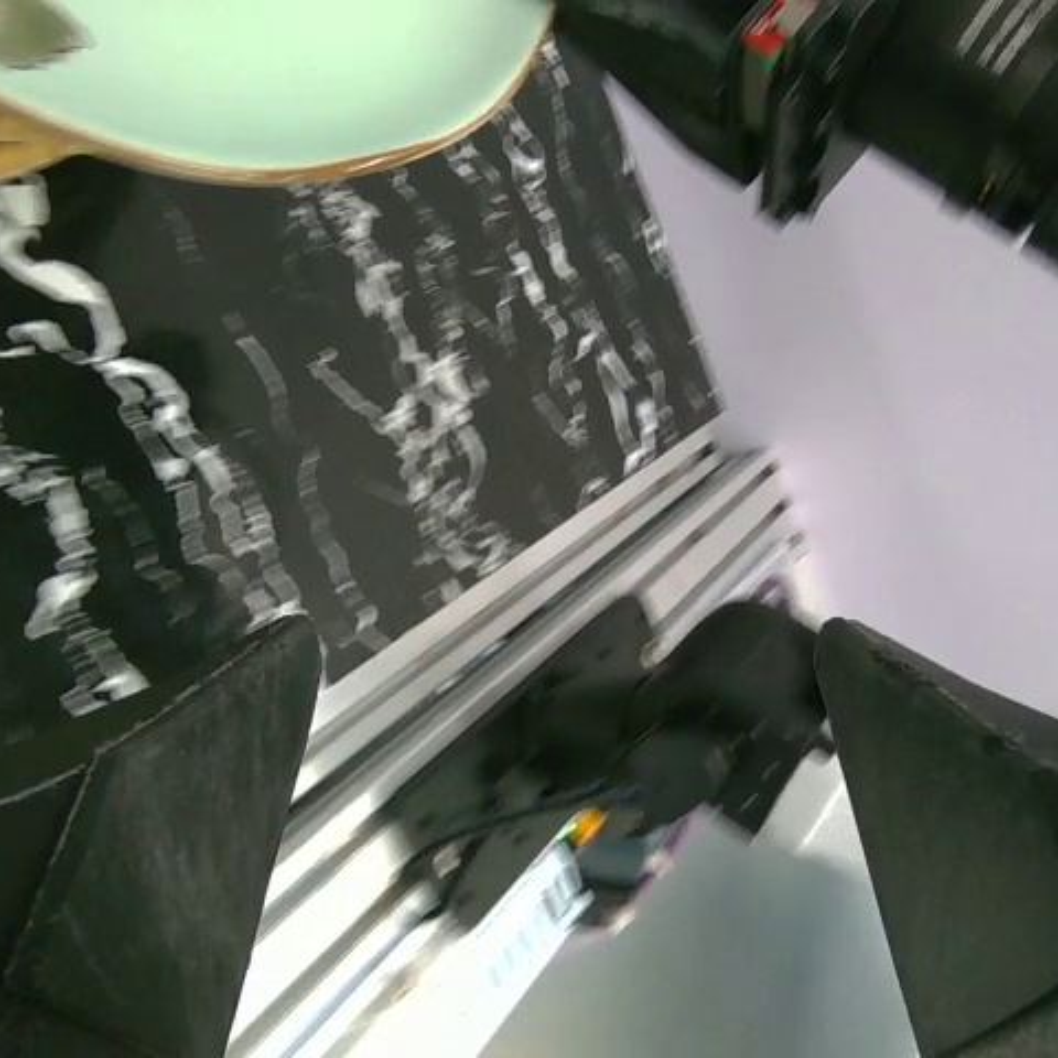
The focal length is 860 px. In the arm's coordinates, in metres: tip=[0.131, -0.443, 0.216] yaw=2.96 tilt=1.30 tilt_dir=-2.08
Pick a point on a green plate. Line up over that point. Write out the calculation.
Green plate: at (212, 89)
Spot straight below the gripper: (94, 703)
Error right in the picture: about -0.044 m (measured in the arm's xy plane; from this camera angle, the point appears right of the landing spot)
Error up in the picture: about 0.137 m
Picture right, in the arm's axes = (cos(yaw), sin(yaw)) = (cos(2.96), sin(2.96)) = (-0.984, 0.181)
Picture up, in the arm's axes = (-sin(yaw), cos(yaw)) = (-0.181, -0.984)
Move = error right * picture right + error up * picture up = -0.044 * (-0.984, 0.181) + 0.137 * (-0.181, -0.984) = (0.018, -0.143) m
New position = tip + move = (0.131, -0.443) + (0.018, -0.143) = (0.149, -0.586) m
Distance to move = sqrt(0.018^2 + (-0.143)^2) = 0.144 m
Lined up already (within 0.02 m)? 0.144 >= 0.02, so no
